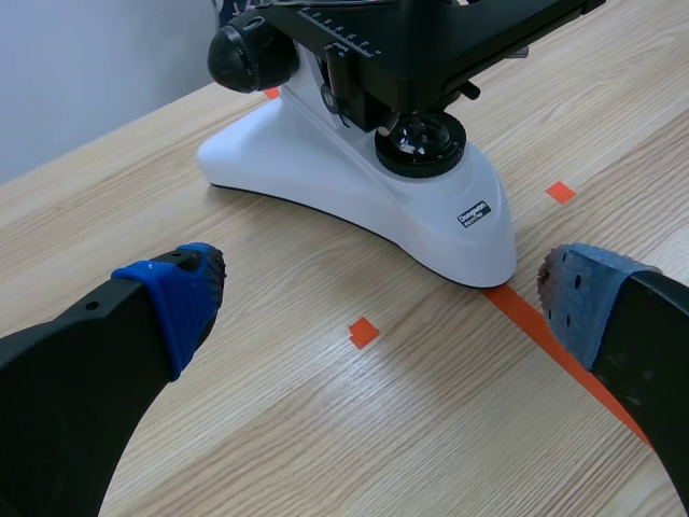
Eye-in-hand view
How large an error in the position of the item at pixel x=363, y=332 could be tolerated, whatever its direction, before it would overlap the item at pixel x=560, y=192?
About 7.7 in.
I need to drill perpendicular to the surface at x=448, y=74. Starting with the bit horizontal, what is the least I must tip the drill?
About 6°.
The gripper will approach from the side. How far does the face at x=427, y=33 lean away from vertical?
About 87°.
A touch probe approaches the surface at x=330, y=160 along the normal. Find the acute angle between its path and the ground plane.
About 62°.
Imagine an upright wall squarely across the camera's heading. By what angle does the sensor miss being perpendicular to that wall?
About 35°.
